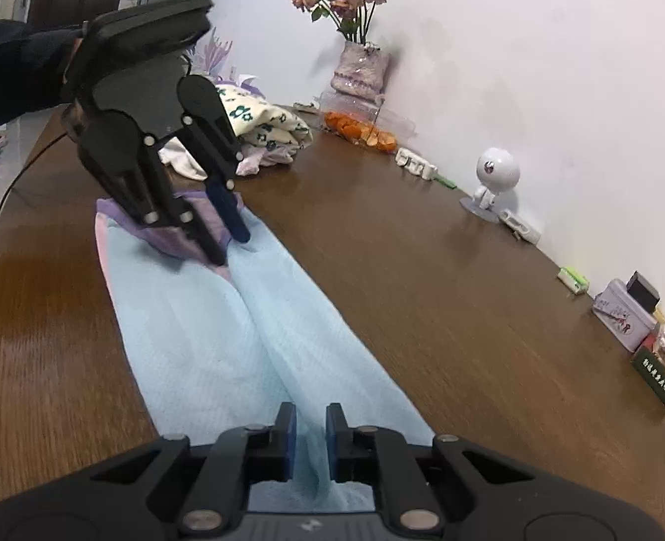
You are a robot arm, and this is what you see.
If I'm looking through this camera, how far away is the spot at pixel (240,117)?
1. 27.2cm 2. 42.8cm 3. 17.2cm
2
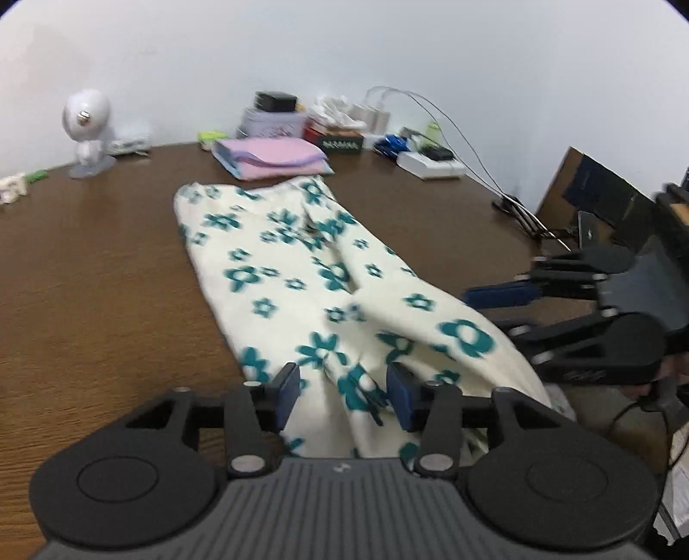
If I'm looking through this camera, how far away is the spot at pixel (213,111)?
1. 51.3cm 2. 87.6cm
1
